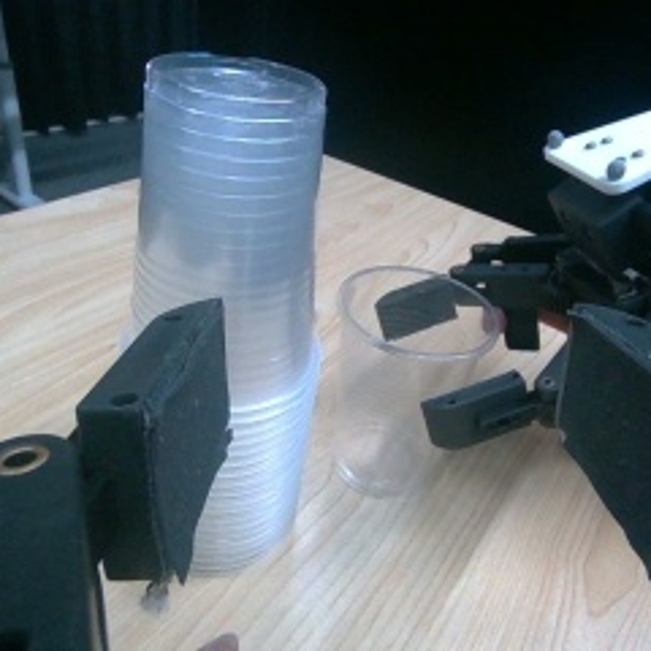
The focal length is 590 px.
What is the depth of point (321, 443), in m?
0.307
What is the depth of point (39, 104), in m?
2.156
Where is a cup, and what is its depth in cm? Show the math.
Position in the image: (419, 321)
Edges: (414, 483), (421, 268)
Span in pixels = √((421 − 414)² + (483 − 268)²) = 215 px
Actual span ≈ 10.1 cm
Distance from the camera = focal length × actual span / span in pixels = 590 × 10.1 / 215 = 27.7 cm
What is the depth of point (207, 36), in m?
1.394
